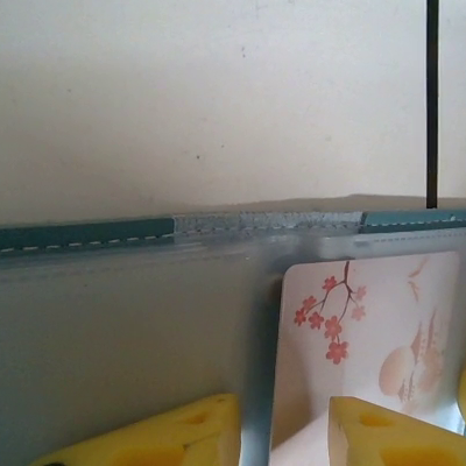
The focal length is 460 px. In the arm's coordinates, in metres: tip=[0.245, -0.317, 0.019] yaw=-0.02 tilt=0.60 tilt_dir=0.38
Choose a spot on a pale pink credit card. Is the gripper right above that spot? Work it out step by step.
Pale pink credit card: pixel (365, 334)
Spot straight below the gripper: (278, 413)
Gap right in the picture ≈ 0.023 m
Gap up in the picture ≈ 0.011 m
Picture right, in the arm's axes = (cos(yaw), sin(yaw)) = (cos(-0.02), sin(-0.02)) = (1.000, -0.020)
Picture up, in the arm's axes = (-sin(yaw), cos(yaw)) = (0.020, 1.000)
Move = gap right · picture right + gap up · picture up = 0.023 · (1.000, -0.020) + 0.011 · (0.020, 1.000) = (0.023, 0.011) m
Target = tip + move = (0.245, -0.317) + (0.023, 0.011) = (0.268, -0.306) m
Length of the move = √(0.023² + 0.011²) = 0.025 m
Lined up (within 0.02 m)? 0.025 ≥ 0.02, so no
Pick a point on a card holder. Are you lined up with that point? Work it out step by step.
Card holder: pixel (54, 334)
Spot straight below the gripper: (278, 413)
Gap right in the picture ≈ -0.039 m
Gap up in the picture ≈ 0.024 m
Picture right, in the arm's axes = (cos(yaw), sin(yaw)) = (cos(-0.02), sin(-0.02)) = (1.000, -0.020)
Picture up, in the arm's axes = (-sin(yaw), cos(yaw)) = (0.020, 1.000)
Move = gap right · picture right + gap up · picture up = -0.039 · (1.000, -0.020) + 0.024 · (0.020, 1.000) = (-0.039, 0.025) m
Target = tip + move = (0.245, -0.317) + (-0.039, 0.025) = (0.206, -0.292) m
Length of the move = √((-0.039)² + 0.025²) = 0.046 m
Lined up (within 0.02 m)? 0.046 ≥ 0.02, so no
